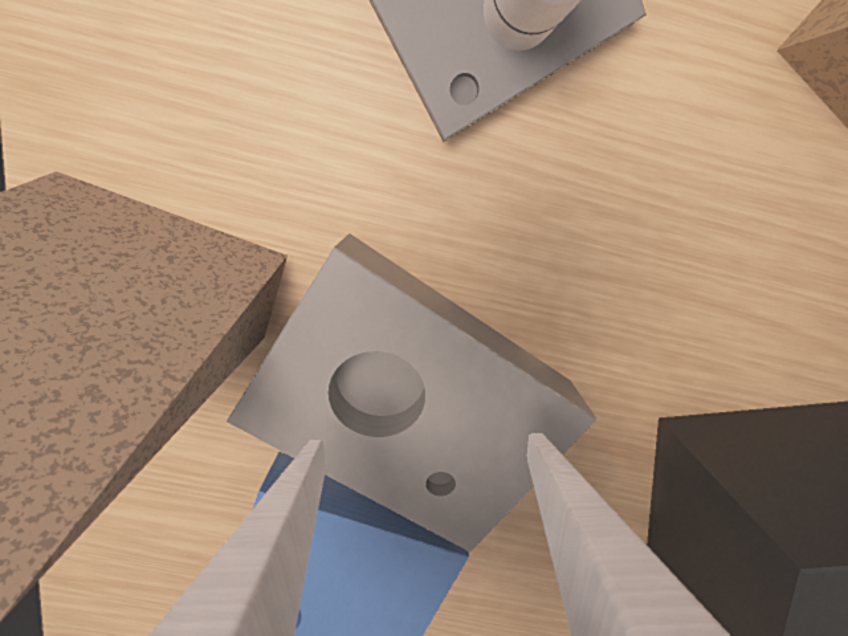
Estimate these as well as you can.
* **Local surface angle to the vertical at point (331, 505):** 0 deg
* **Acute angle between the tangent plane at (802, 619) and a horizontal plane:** 0 deg
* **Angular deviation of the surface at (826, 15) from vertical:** 0 deg
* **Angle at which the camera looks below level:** 70 deg
